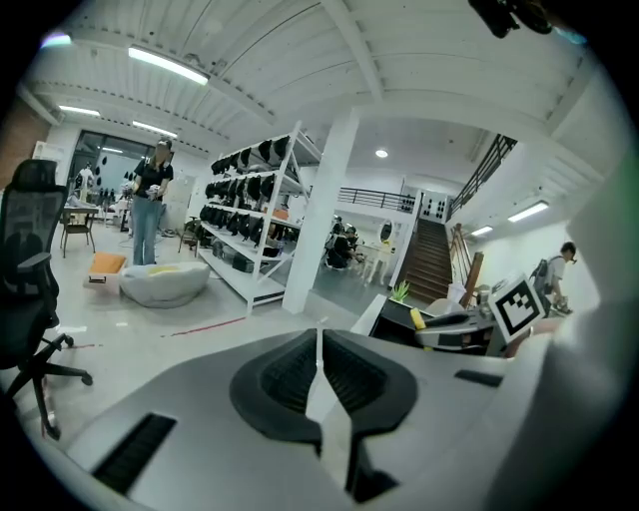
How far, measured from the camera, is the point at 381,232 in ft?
13.37

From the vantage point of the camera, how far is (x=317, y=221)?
1.64m

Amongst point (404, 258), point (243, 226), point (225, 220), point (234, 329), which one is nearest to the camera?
point (234, 329)

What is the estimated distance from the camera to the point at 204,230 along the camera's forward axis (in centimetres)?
236.5

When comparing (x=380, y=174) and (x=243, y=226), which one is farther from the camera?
(x=380, y=174)

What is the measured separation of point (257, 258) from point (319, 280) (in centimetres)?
122.9

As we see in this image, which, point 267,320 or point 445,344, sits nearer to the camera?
point 445,344

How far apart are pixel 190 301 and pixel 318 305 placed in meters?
1.47

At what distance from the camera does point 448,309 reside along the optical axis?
1.708 feet

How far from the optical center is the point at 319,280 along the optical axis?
2401 mm

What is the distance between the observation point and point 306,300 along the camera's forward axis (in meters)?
1.89

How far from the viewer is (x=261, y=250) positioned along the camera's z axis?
4.516ft

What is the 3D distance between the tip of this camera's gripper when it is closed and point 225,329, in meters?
1.47

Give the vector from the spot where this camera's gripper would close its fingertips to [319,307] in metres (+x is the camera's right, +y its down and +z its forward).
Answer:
(0.007, 0.606, 1.696)

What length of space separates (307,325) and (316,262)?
2.447 ft

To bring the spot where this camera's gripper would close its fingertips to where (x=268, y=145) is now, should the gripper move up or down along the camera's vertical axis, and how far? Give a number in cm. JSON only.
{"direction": "up", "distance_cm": 120.0}

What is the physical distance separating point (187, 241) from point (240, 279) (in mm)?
2577

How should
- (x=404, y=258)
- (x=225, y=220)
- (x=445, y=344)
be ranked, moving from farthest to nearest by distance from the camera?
(x=404, y=258) > (x=225, y=220) > (x=445, y=344)

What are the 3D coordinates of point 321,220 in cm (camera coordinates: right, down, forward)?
(3.6, -39.2, 166.8)

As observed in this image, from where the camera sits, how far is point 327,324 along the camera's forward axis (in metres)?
1.76

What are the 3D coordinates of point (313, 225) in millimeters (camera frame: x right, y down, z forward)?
(-63, -328, 1637)

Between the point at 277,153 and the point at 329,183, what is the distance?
2.107 feet

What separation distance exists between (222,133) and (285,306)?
14.583 ft

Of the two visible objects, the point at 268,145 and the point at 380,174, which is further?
the point at 380,174

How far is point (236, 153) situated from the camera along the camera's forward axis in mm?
1711

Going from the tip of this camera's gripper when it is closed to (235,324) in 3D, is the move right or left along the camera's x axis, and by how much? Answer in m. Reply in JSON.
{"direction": "left", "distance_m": 0.804}

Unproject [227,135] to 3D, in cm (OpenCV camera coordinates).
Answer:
(-237.3, -310.9, 293.8)
